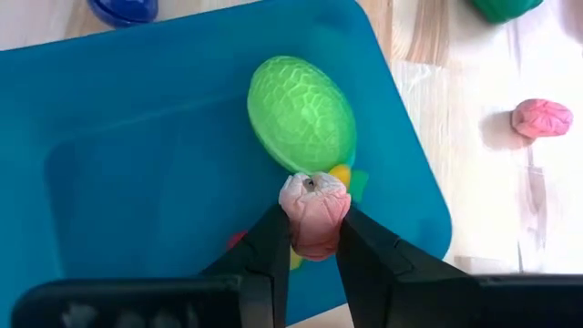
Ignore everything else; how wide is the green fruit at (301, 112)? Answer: Approximately 4.6 centimeters
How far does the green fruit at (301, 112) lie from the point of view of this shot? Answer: Approximately 13.7 centimeters
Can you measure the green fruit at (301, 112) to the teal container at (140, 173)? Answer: Approximately 9.9 centimeters
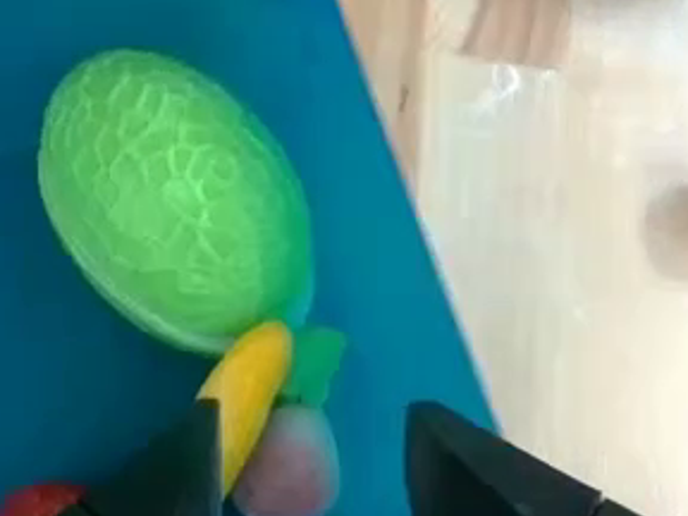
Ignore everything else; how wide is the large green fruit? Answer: Approximately 4.7 centimeters
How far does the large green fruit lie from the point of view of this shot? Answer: Approximately 14.7 centimeters
